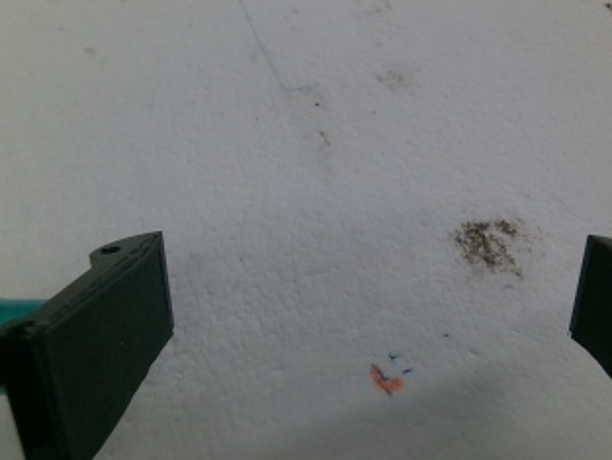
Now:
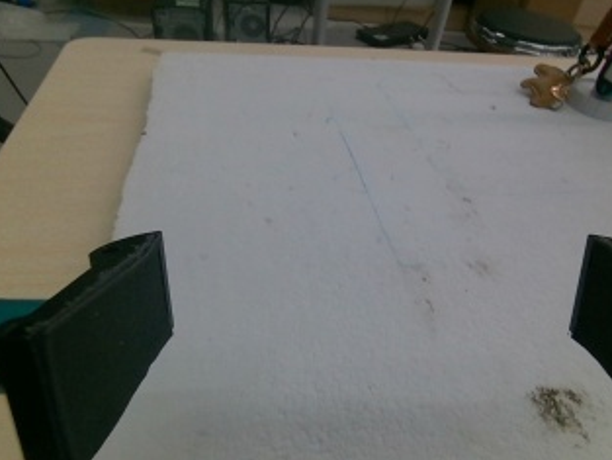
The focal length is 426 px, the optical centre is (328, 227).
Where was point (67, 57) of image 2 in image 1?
out of view
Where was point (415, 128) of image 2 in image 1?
out of view
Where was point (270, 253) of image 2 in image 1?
[95, 97]
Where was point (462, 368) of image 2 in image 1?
[366, 215]
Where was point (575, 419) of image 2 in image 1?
[508, 255]
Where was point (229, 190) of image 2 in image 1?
[27, 13]
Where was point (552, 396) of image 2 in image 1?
[480, 231]
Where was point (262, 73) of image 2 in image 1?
out of view
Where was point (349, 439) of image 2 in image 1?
[213, 330]
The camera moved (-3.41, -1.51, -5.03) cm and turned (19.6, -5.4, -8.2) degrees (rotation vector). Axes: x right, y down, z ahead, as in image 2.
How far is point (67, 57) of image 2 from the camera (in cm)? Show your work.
Match in image 1: out of view, so can't triangulate
Estimated depth ≈ 38.7 cm
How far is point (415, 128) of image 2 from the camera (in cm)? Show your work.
Match in image 1: out of view, so can't triangulate
Estimated depth ≈ 32.0 cm
